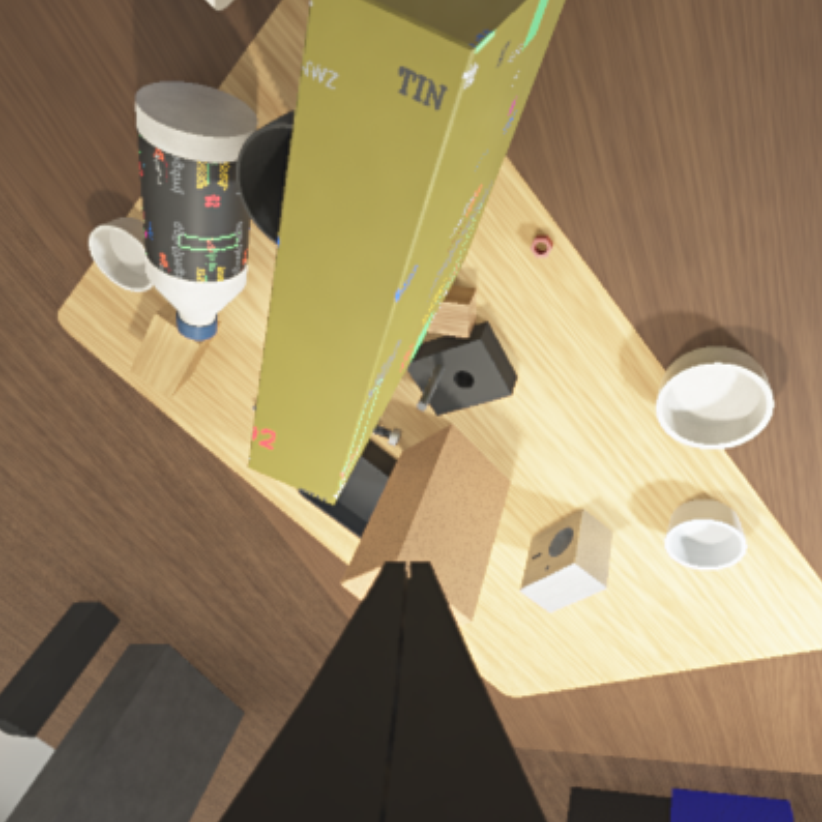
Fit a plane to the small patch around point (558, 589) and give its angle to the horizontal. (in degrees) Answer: 0
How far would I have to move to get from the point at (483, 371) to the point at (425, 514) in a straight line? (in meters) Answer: 0.115
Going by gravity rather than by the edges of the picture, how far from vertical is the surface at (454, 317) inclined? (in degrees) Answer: 90
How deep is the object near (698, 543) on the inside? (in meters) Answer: 0.024
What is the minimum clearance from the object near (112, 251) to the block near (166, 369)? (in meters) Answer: 0.016
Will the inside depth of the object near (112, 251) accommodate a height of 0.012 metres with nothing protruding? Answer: Yes.
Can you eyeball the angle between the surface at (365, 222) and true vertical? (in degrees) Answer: 90
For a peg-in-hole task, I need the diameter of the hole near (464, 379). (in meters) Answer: 0.017
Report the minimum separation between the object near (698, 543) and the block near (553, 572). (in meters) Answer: 0.049
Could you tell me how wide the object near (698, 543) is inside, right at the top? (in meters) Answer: 0.057
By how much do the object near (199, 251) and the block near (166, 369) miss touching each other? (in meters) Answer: 0.010
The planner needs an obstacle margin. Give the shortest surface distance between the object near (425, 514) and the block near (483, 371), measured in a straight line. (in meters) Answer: 0.027
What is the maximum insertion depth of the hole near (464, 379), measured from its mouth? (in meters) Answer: 0.014
